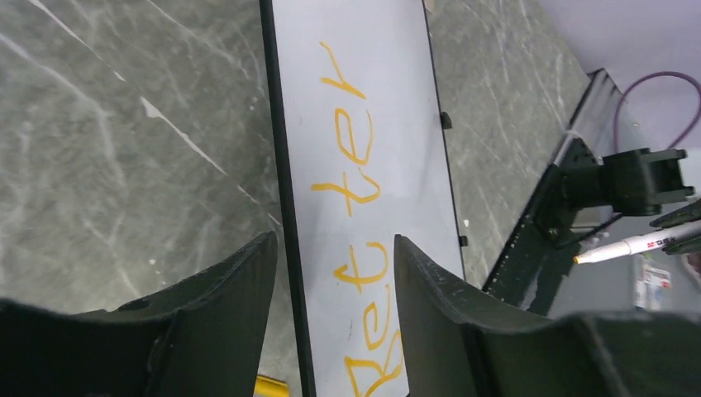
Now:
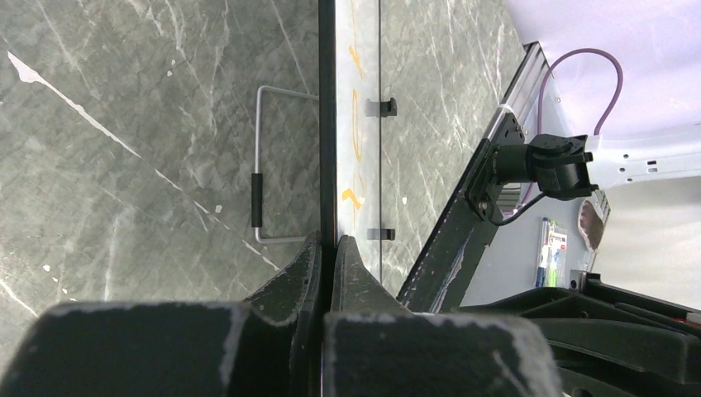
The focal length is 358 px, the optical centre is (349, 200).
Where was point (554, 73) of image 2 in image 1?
[628, 98]
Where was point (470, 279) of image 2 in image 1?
[548, 311]
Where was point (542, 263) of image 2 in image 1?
[639, 302]
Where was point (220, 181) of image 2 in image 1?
hidden
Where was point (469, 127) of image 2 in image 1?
[533, 153]
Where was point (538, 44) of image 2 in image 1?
[604, 70]
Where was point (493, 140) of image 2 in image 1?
[560, 165]
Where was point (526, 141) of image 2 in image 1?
[599, 163]
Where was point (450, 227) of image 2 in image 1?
[519, 253]
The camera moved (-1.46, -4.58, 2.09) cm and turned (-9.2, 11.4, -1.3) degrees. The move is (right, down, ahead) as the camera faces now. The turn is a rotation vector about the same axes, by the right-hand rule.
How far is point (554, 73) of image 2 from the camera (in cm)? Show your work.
In image 1: (628, 98)
Lens distortion: small
With the camera's turn undone = (628, 98) rotated by (9.2, -11.4, 1.3) degrees = (542, 55)
Shift in y = 55 − 73 = -18 px
Pixels from centre = 55 − 200 = -145 px
Depth = (focal length × move down − pixels from centre × move ahead) ÷ shift = (358 × (-4.58) − (-145) × 2.09) ÷ (-18) = (-1639.64 − (-303.05)) ÷ (-18) = -1336.59 ÷ (-18) = 74.3 cm
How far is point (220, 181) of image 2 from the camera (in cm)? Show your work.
In image 1: hidden, so can't triangulate
Depth by eye ≈ 32.6 cm
